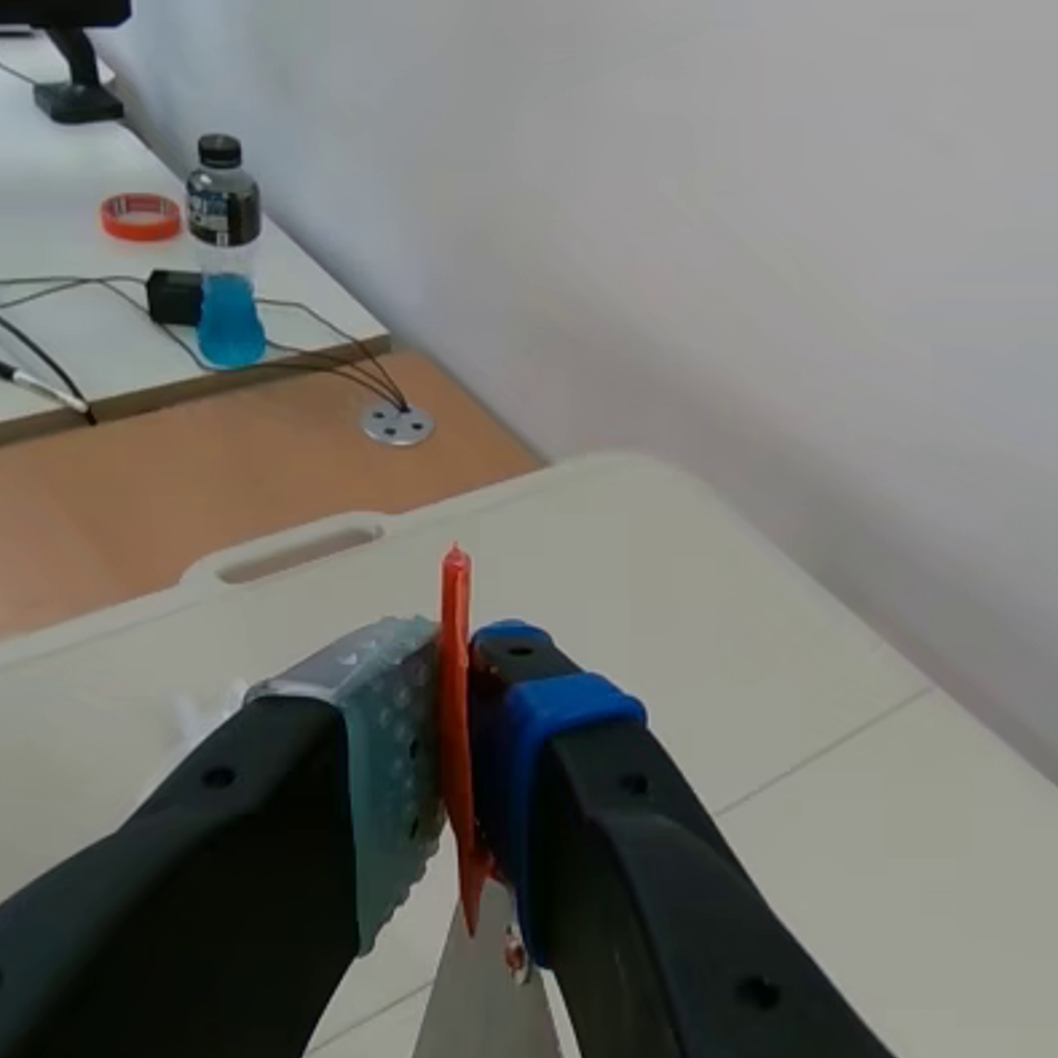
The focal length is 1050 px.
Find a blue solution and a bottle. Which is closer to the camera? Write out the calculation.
Blue solution: pixel (231, 333), depth: about 110.3 cm
Bottle: pixel (218, 188), depth: about 98.0 cm
Comparison: 98.0 < 110.3
Closer: bottle
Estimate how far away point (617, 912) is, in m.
0.079
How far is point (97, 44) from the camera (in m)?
1.593
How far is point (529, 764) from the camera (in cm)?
10.0
